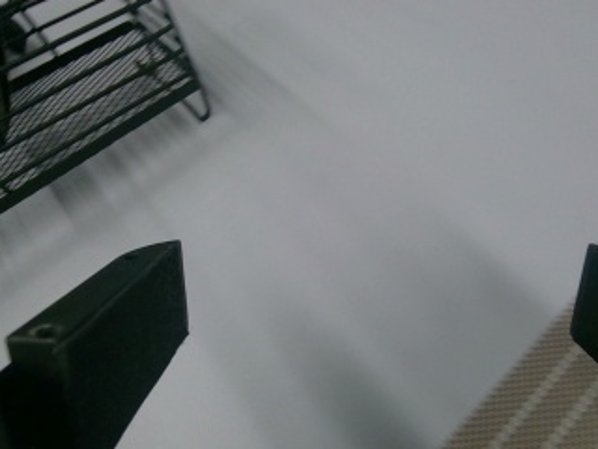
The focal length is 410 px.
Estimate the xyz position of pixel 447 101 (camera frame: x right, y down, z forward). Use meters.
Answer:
(0.086, -0.071, 0.227)

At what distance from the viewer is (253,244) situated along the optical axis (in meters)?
0.205

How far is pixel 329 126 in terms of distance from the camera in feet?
0.768

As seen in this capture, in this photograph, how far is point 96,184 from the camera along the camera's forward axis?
0.241m

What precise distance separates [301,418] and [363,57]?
0.695ft

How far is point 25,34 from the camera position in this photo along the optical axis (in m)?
0.299

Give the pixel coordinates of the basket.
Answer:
(45, 103)

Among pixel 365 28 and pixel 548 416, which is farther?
pixel 365 28

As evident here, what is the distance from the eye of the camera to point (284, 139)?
0.771 ft

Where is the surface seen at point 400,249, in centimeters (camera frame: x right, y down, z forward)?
(4.8, 1.2, 18.8)

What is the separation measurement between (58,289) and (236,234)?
91 mm

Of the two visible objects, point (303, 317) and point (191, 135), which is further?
point (191, 135)

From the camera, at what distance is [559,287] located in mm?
165

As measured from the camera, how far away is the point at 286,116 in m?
0.243

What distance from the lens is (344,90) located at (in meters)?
0.246

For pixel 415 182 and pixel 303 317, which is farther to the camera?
pixel 415 182

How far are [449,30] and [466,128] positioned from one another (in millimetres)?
84
